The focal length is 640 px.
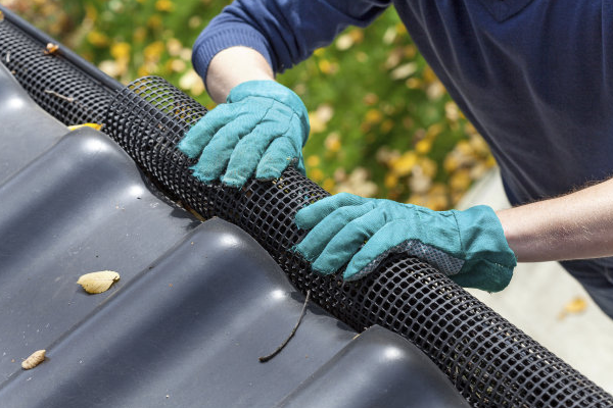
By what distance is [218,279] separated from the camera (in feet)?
4.39

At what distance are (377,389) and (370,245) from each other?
0.31 metres

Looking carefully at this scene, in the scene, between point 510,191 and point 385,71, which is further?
point 385,71

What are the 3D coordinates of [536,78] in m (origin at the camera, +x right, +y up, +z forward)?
(0.64, 0.35, 1.78)

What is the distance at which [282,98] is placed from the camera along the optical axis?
5.87 ft

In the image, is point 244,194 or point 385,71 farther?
point 385,71

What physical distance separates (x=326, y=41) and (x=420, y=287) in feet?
4.26

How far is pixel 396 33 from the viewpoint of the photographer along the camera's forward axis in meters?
4.21

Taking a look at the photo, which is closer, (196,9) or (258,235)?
(258,235)

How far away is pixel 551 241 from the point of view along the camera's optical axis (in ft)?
5.05

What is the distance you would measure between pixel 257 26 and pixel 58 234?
110 cm

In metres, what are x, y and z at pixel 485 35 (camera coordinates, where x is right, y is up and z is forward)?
(0.51, 0.48, 1.83)

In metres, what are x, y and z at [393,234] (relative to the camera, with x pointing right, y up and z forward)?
(0.19, -0.06, 1.37)

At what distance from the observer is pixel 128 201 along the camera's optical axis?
1.53 meters

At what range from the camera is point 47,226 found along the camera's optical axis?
1496 millimetres

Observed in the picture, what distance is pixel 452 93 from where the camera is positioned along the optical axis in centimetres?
234

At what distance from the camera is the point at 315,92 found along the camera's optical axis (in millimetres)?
4024

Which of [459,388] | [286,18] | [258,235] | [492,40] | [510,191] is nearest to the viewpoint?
[459,388]

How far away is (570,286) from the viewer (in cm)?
348

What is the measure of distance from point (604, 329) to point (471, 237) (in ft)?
7.37

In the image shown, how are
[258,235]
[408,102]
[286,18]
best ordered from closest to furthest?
[258,235] < [286,18] < [408,102]

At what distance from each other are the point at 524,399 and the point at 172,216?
2.81ft

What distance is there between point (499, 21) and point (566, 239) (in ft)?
2.08
